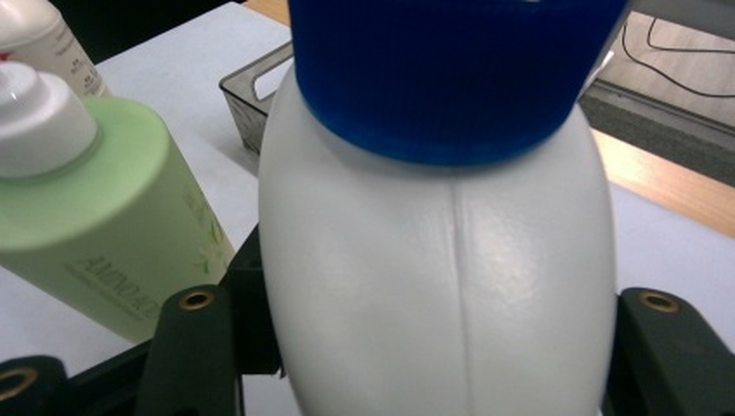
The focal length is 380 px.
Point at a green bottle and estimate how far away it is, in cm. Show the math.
Position in the image: (113, 238)
Opposite edges: (42, 288), (147, 108)
Span in pixels = sqrt((147 - 42)^2 + (288 - 108)^2) = 208 px
True span ≈ 8.1 cm
Depth = focal length * true span / span in pixels = 380 * 8.1 / 208 = 14.8 cm
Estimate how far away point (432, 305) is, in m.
0.06
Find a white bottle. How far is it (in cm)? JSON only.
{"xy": [39, 44], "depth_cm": 23.0}
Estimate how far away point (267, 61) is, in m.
0.37
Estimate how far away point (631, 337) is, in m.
0.07
